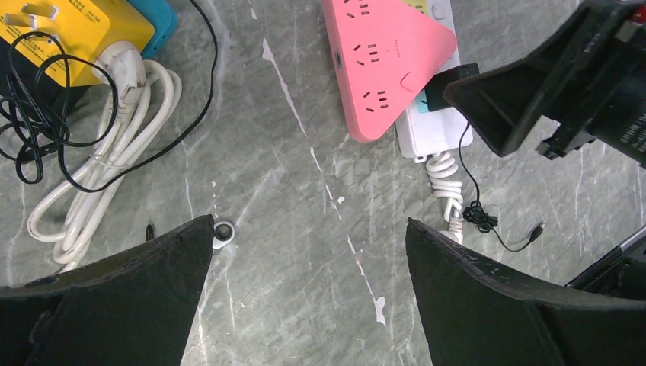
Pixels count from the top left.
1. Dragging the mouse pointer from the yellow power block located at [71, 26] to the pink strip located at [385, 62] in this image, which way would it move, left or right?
right
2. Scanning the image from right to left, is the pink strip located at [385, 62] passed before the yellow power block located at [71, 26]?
yes
